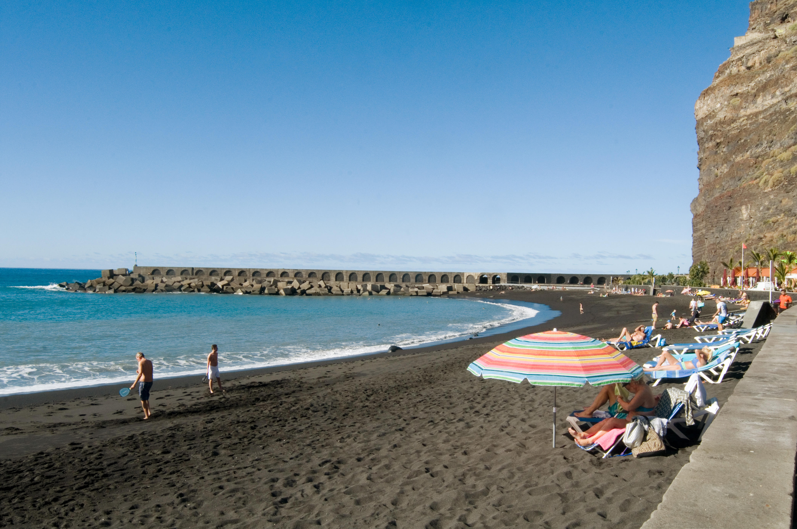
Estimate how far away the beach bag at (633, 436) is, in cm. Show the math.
Edges: (638, 419), (630, 448)
Real size ~ 31.8 cm
Apparent size = sqrt((638 - 630)**2 + (448 - 419)**2) = 30 px
Focal length ~ 520 px
Distance = focal length * real size / apparent size = 520 * 31.8 / 30 = 551.2 cm
